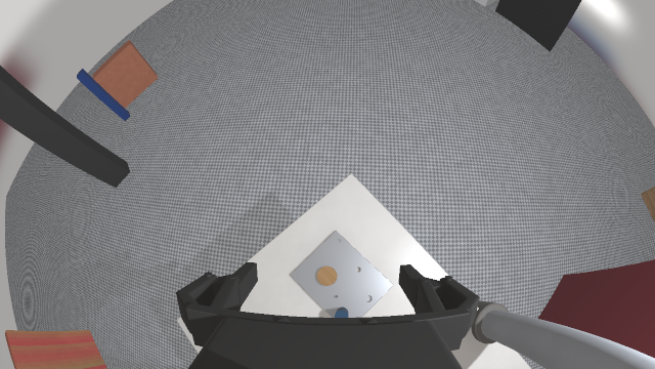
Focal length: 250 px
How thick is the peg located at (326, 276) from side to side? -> 3.9cm
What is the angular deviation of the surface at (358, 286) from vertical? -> 90°
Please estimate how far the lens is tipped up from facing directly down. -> 21°
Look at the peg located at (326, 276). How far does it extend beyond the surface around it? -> 0.7cm
